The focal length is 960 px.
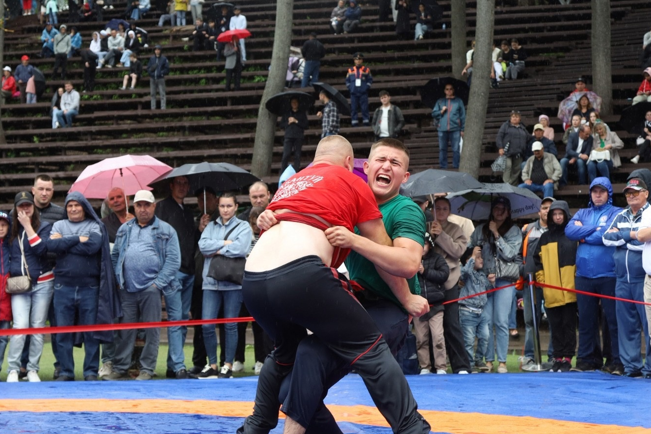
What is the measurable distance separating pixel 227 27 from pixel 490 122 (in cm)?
912

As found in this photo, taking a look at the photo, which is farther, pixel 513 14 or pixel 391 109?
pixel 513 14

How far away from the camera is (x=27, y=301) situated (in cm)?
1033

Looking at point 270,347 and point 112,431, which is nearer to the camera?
point 112,431

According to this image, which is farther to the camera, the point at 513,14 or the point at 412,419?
the point at 513,14

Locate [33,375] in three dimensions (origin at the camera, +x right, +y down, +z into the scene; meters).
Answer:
(-3.04, 1.66, 10.07)

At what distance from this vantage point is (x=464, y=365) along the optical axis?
10.6 metres

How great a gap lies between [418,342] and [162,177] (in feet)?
12.7

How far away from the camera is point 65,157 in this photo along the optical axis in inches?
920

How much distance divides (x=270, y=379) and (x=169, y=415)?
6.92 ft

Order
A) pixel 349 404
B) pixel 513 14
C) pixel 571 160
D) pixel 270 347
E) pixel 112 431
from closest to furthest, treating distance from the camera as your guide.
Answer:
pixel 112 431 < pixel 349 404 < pixel 270 347 < pixel 571 160 < pixel 513 14

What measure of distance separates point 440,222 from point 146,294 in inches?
131

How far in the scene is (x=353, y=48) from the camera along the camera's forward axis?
2666cm

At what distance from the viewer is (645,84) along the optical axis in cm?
1910

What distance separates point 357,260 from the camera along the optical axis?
4.97 meters

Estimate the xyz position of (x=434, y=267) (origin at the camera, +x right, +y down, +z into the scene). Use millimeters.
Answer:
(1182, 546, 10408)

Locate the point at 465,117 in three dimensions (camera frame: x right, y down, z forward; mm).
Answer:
(2769, -1977, 18998)

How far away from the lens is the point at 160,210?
11.5 m

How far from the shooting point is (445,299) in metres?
10.6

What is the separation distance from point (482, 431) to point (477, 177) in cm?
1181

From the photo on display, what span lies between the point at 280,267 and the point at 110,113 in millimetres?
21770

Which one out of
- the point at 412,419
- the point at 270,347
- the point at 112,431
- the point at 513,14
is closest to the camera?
the point at 412,419

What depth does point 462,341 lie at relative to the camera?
1065cm
